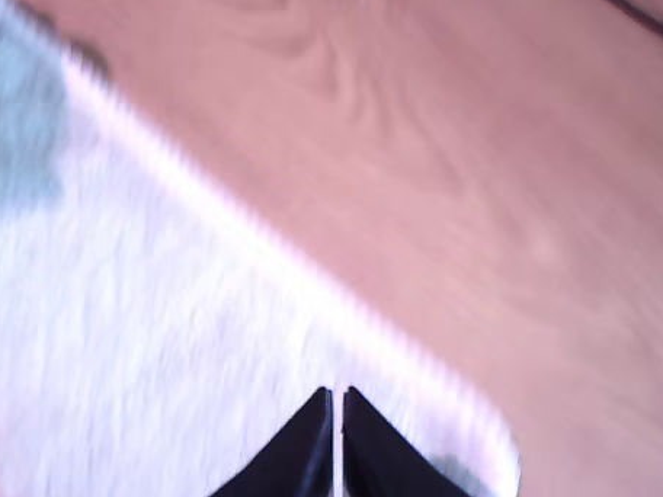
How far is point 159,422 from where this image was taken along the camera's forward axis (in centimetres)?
23.8

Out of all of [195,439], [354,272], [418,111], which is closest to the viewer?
[195,439]

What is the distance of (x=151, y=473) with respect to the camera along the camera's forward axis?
231 mm

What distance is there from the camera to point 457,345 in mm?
253

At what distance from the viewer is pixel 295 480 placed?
0.299 feet

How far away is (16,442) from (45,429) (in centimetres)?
1.1

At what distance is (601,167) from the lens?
0.29 metres

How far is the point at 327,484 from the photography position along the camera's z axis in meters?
0.11

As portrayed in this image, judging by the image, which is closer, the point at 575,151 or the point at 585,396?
the point at 585,396

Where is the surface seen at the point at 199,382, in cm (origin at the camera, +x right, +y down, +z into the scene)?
(-4.9, 5.0, 24.3)

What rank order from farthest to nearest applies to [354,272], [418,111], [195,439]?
[418,111], [354,272], [195,439]

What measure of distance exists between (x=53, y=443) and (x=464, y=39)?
24.7cm

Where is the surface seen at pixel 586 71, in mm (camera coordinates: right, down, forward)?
(117, -81, 308)

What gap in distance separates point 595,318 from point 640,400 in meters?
0.03

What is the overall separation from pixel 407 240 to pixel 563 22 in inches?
5.49

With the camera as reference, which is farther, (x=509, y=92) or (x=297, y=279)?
(x=509, y=92)

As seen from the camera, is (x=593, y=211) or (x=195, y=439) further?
(x=593, y=211)

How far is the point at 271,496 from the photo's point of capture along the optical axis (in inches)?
3.42

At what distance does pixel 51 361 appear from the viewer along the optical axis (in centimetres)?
24.8

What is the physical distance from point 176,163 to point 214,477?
13.1 centimetres

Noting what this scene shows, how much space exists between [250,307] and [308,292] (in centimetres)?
2.4

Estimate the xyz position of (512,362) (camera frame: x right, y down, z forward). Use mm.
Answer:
(69, 44, 250)

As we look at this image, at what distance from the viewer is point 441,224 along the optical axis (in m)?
0.27
